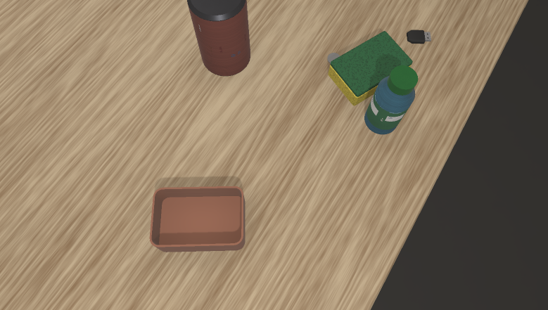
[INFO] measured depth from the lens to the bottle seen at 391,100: 18.8 inches
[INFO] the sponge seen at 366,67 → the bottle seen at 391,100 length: 3.5 inches
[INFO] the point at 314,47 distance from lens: 23.5 inches
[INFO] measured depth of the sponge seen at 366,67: 21.6 inches
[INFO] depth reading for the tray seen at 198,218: 19.9 inches
